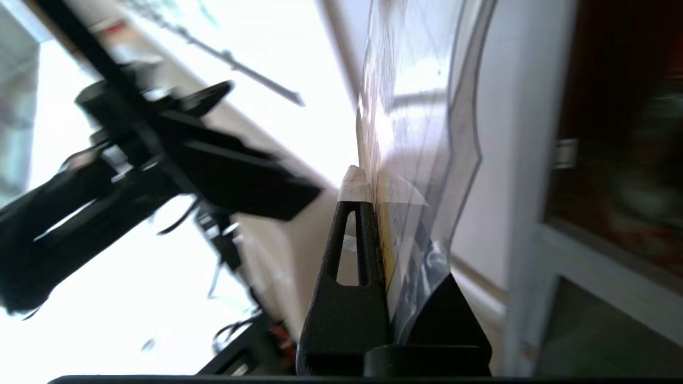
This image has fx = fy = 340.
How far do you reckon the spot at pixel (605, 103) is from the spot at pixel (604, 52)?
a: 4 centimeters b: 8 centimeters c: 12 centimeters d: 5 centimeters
d
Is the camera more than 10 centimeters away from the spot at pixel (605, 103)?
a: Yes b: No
a
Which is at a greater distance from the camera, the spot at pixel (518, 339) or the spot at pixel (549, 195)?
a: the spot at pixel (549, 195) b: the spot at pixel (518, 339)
b
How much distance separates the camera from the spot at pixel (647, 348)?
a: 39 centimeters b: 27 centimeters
a
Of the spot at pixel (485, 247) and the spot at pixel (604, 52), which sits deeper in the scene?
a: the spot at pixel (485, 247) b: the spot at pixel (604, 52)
a
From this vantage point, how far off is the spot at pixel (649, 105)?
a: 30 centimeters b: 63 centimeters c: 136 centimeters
a
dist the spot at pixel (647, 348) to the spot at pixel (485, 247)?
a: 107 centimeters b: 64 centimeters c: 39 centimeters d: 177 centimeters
b
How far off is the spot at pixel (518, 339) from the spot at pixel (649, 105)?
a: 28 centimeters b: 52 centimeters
b
